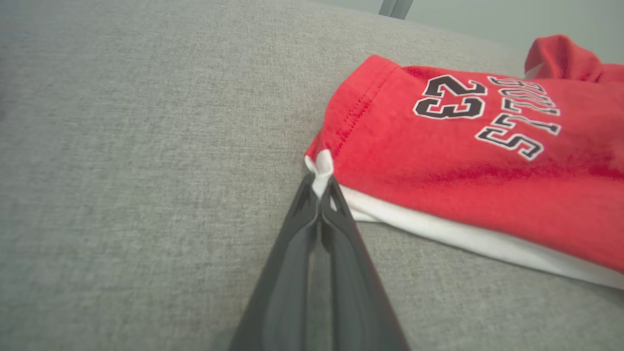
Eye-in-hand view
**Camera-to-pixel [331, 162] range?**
4.1 in or so.

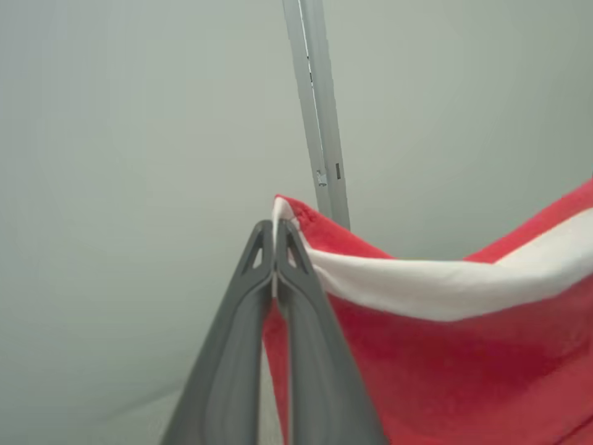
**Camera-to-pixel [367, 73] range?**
24.0 in or so.

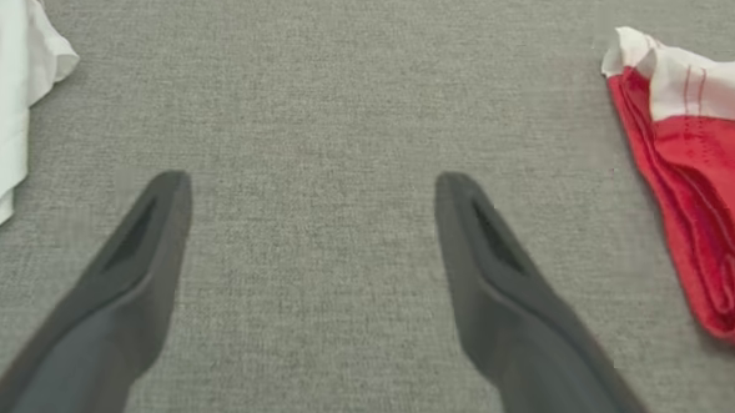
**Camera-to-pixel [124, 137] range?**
7.9 in or so.

